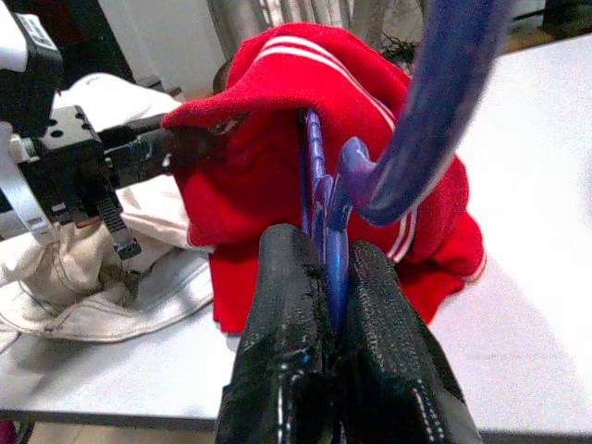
- does the blue bar at pixel (335, 251) sit further than 6 inches away from the lens
- nope
- does the point at (172, 369) sit further than 6 inches away from the lens
- yep
- does the point at (25, 148) sit further than 4 inches away from the lens
- yep
- does the point at (138, 276) sit further than 6 inches away from the lens
- yep
- does the point at (471, 329) sit further than 5 inches away from the lens
- yep
- does the point at (288, 52) sit further than 4 inches away from the lens
- yep
